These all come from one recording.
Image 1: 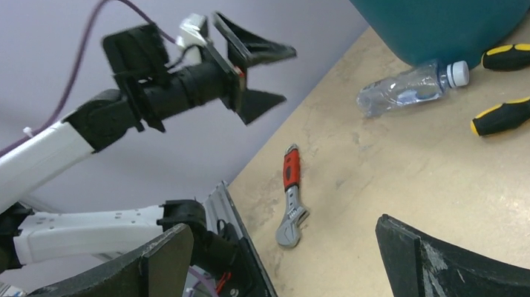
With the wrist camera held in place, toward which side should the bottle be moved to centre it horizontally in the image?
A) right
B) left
B
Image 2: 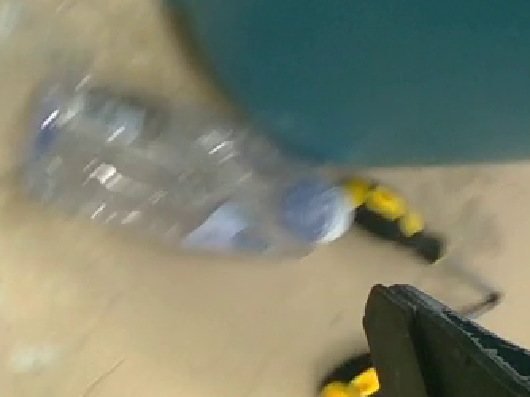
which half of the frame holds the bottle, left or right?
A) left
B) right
A
